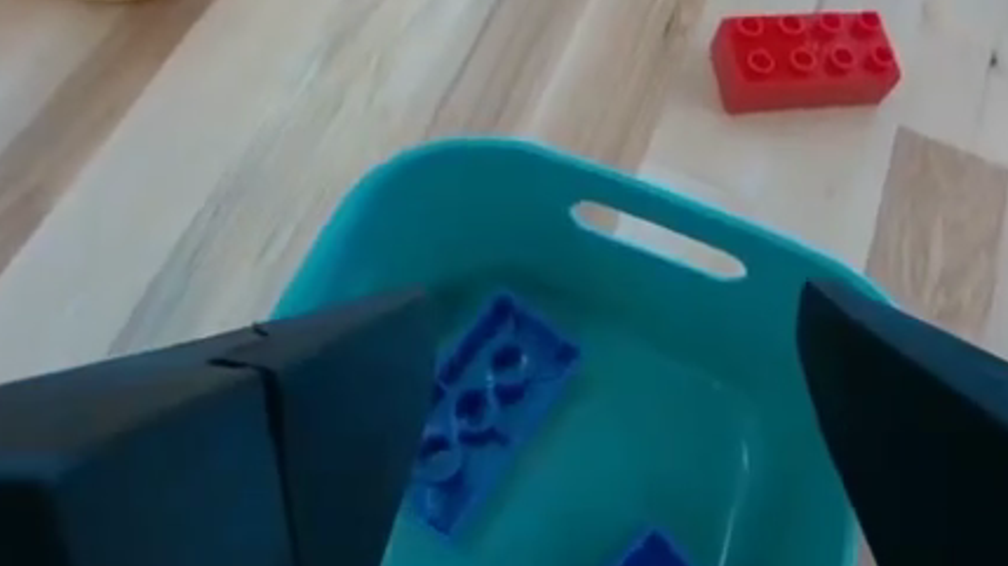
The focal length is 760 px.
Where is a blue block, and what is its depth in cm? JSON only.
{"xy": [508, 365], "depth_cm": 22.3}
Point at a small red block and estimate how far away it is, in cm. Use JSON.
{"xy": [790, 59], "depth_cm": 27.3}
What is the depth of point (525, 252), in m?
0.213
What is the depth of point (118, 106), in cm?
25.8
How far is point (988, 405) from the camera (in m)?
0.068
